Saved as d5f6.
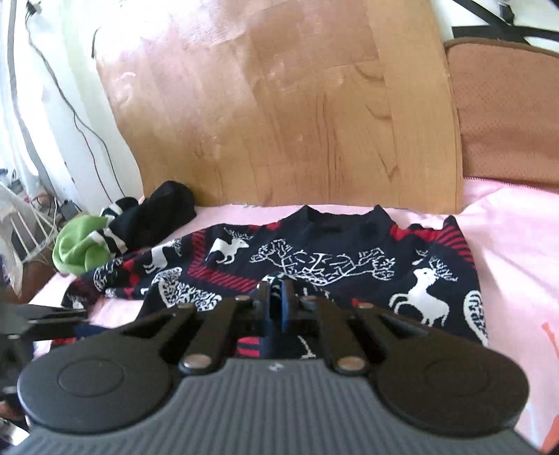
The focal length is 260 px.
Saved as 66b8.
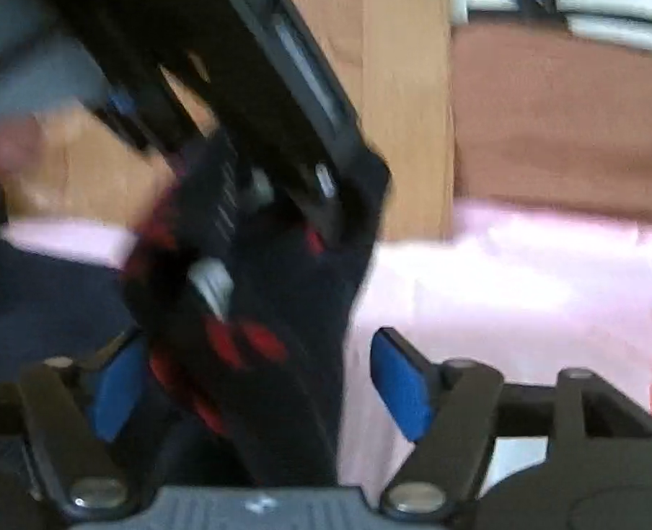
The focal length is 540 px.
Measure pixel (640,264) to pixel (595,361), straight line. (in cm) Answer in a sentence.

My estimate is 17.1 cm.

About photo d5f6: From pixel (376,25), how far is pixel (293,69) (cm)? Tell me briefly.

approx 12.7 cm

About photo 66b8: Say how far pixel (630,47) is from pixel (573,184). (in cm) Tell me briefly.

approx 14.4 cm

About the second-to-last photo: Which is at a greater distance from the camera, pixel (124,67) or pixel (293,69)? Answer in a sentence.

Pixel (124,67) is further away.

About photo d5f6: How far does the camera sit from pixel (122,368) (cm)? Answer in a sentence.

It's 4.8 cm away.

